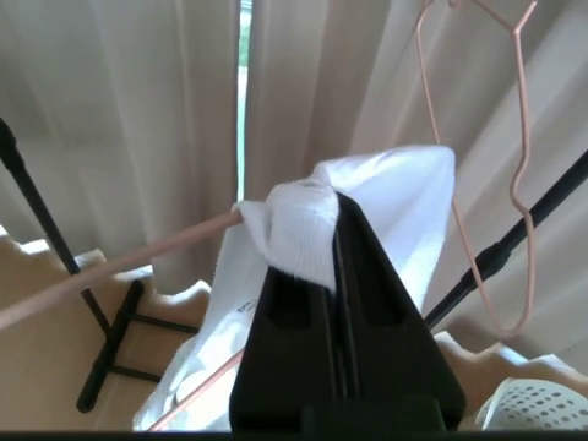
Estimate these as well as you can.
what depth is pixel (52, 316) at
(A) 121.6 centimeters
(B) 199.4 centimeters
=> (A)
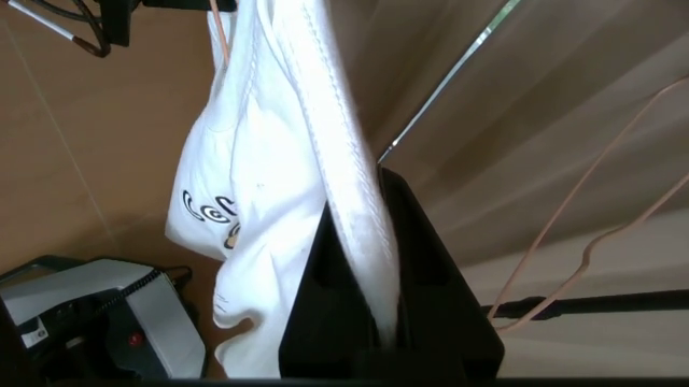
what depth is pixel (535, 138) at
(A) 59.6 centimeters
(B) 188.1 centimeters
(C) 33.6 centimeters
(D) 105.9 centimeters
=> (A)
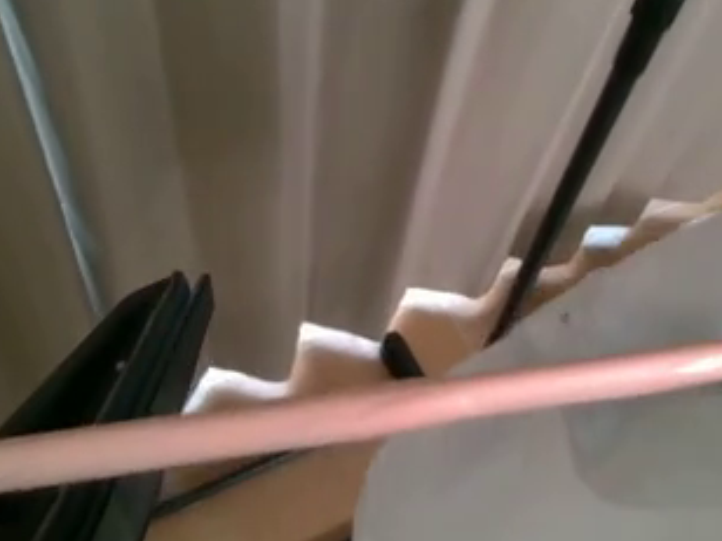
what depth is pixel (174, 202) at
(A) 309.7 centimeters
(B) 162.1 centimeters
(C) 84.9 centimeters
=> (C)
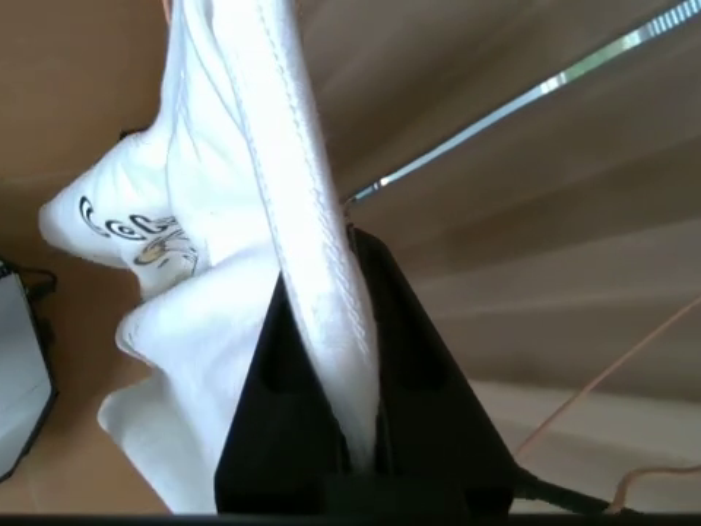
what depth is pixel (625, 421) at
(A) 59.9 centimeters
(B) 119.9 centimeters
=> (A)
